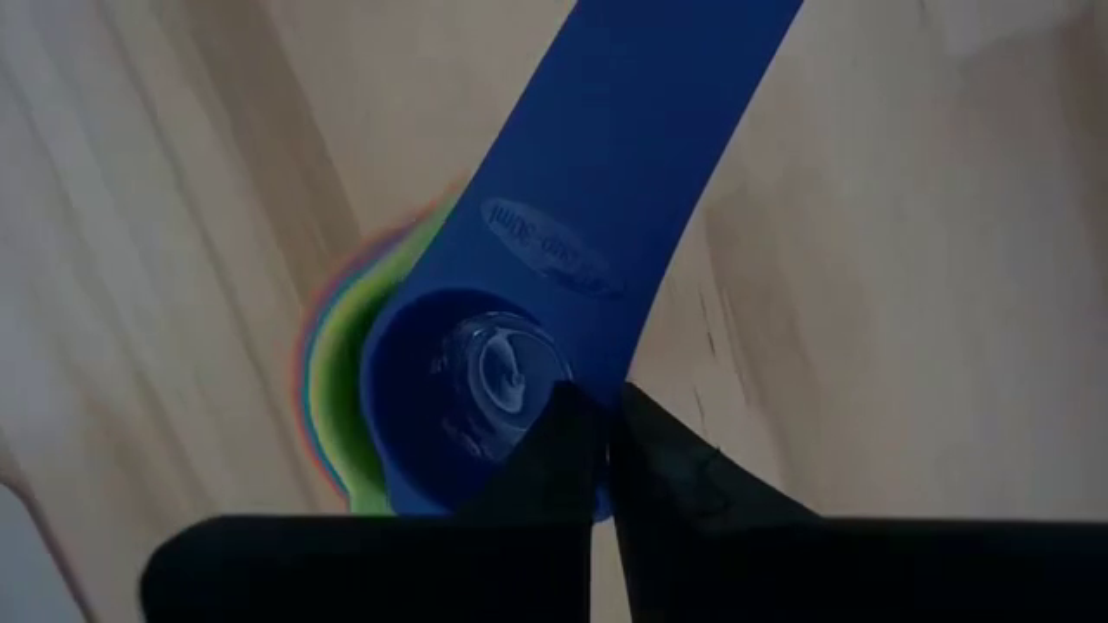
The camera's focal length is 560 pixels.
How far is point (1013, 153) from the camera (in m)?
0.185
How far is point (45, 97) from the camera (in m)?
0.182
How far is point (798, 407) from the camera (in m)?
0.196
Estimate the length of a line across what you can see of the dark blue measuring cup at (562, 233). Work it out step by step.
True span ~ 3.6 cm
Edges: (474, 177), (655, 292)
Span in pixels = sqrt((655 - 474)**2 + (292 - 177)**2) = 214 px
